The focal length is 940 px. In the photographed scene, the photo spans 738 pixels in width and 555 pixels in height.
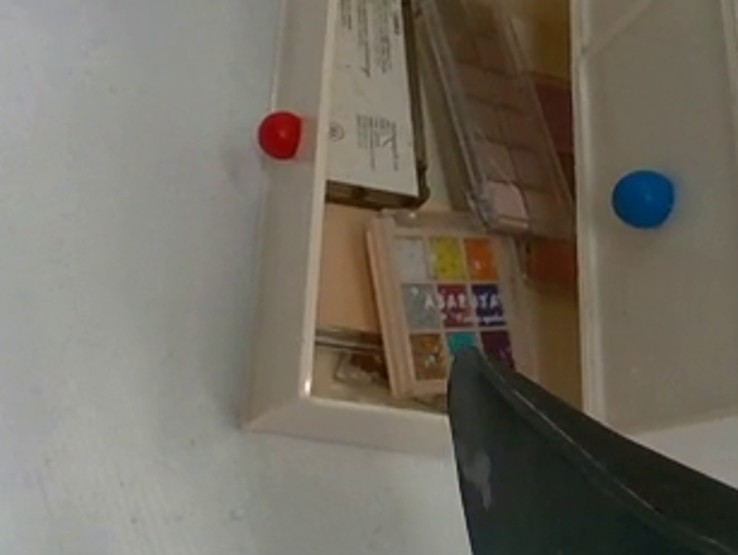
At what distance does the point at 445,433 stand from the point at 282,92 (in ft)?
0.531

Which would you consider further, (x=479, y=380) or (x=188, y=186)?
(x=188, y=186)

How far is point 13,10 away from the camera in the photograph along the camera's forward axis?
378 millimetres

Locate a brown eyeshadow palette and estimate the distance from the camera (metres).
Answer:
(496, 109), 0.422 metres

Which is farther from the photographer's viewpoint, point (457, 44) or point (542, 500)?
point (457, 44)

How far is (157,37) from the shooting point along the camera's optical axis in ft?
1.317

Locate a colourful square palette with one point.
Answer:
[445,301]

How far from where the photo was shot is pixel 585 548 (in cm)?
9.8

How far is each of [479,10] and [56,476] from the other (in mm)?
282

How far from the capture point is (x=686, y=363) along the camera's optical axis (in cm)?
29.5

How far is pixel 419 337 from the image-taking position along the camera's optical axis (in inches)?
14.37

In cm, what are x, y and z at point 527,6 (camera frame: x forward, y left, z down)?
(46.5, -7.5, -13.0)

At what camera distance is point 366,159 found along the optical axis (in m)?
0.380

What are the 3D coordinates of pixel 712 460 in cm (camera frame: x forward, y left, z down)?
(32.4, -11.1, 5.9)

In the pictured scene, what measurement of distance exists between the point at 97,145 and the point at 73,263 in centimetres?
5.2

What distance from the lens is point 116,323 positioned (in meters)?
0.357

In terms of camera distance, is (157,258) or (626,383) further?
(157,258)

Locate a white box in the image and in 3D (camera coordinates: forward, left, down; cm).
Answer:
(371, 90), at (39.9, 0.0, -7.9)

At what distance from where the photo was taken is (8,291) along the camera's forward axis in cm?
34.4

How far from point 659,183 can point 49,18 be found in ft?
0.821
